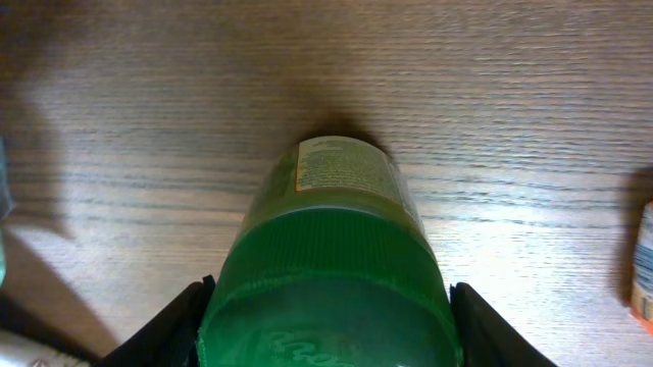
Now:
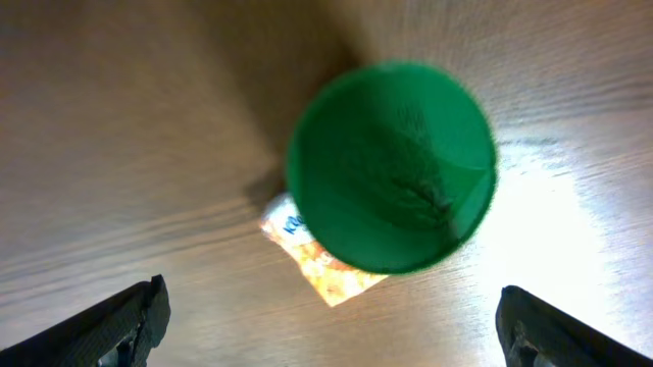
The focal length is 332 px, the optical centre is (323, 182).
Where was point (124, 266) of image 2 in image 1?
hidden
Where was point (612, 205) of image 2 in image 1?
out of view
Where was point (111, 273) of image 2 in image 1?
hidden
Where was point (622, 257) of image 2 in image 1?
out of view
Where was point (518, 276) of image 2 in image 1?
out of view
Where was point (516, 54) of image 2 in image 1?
out of view
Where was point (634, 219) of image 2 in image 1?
out of view
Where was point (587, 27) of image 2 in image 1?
out of view
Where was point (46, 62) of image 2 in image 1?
out of view
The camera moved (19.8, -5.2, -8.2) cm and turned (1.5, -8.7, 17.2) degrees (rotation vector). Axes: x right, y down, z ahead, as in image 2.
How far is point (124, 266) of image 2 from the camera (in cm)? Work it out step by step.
Match in image 1: hidden, so can't triangulate
Estimated depth ≈ 23.4 cm
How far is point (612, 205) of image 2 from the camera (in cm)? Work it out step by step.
Match in image 1: out of view, so can't triangulate
Estimated depth ≈ 19.7 cm
